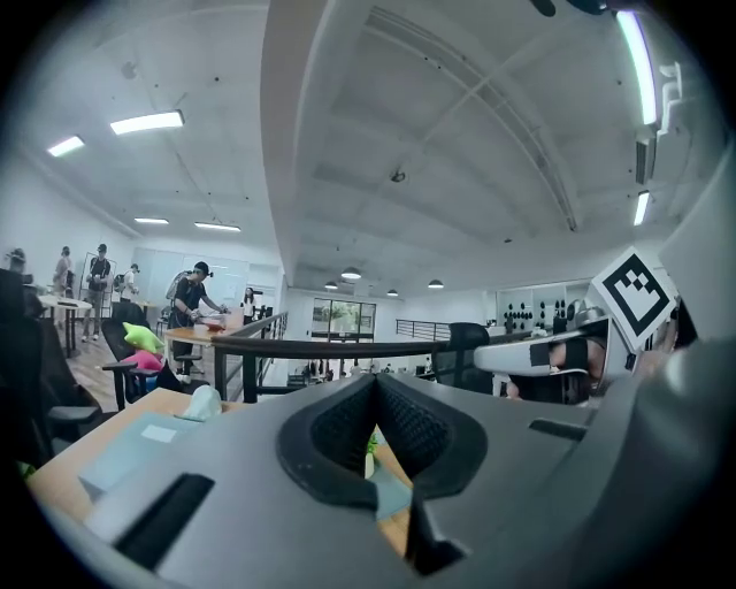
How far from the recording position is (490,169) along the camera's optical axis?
7.384 ft

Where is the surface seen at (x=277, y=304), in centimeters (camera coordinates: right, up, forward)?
(-254.7, -35.7, 440.2)

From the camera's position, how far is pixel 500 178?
238.5 centimetres

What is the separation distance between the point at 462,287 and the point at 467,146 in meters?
4.594

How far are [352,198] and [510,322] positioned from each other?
258.13 inches

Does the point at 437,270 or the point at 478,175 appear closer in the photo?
the point at 478,175

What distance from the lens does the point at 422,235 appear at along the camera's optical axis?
15.564 ft

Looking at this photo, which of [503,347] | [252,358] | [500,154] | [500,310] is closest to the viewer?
[503,347]

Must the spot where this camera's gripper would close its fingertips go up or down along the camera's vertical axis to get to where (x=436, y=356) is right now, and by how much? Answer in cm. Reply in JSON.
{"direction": "down", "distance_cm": 33.4}

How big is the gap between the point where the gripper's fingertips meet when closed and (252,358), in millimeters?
820

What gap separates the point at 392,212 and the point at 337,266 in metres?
3.777

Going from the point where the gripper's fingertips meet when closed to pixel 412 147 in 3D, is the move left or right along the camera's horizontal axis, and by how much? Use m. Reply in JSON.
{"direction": "right", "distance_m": 0.602}

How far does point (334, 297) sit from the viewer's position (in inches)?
282.75

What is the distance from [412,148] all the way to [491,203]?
2.236 m

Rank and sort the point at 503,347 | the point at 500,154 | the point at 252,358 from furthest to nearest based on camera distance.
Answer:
the point at 500,154
the point at 252,358
the point at 503,347

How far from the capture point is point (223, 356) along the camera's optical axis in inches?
24.71

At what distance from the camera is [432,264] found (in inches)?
256.60

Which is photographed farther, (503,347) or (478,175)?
(478,175)

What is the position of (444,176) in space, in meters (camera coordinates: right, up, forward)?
(1.296, 2.031, 2.613)

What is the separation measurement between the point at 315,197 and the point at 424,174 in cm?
222.6

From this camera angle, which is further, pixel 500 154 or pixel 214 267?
pixel 214 267

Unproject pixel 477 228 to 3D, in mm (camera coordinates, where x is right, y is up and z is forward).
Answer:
(2881, 1702, 4117)

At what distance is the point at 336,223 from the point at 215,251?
11.249 feet

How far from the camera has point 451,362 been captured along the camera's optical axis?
0.964 meters

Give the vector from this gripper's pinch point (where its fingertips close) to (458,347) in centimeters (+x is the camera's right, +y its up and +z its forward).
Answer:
(54.0, -30.4, 88.7)

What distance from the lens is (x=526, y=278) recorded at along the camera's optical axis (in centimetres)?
429.8

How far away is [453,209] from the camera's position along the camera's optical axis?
353.4 centimetres
